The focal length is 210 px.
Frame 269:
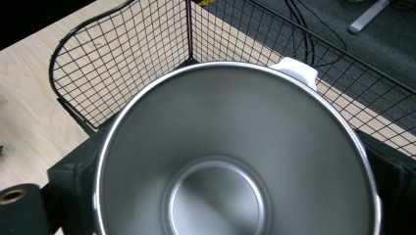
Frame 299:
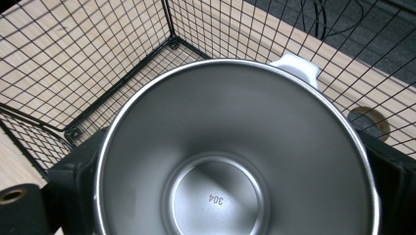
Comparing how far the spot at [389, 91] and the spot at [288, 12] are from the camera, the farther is the spot at [288, 12].
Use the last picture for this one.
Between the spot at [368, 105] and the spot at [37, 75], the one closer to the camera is the spot at [368, 105].
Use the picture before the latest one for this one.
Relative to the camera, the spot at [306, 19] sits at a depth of one hundred forty centimetres.
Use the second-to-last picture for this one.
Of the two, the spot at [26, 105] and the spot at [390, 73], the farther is the spot at [390, 73].
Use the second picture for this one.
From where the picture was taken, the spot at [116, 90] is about twenty-nine centimetres away.
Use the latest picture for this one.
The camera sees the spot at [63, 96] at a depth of twenty-nine centimetres.
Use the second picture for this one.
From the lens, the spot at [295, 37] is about thirty-one centimetres away.
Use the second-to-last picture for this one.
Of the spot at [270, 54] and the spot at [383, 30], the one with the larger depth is the spot at [383, 30].
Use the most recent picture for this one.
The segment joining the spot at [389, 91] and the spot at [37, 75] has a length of forty-eight centimetres.
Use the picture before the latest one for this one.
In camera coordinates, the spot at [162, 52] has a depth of forty centimetres.
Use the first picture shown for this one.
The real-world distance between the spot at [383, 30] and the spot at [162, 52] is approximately one hundred sixty-one centimetres.
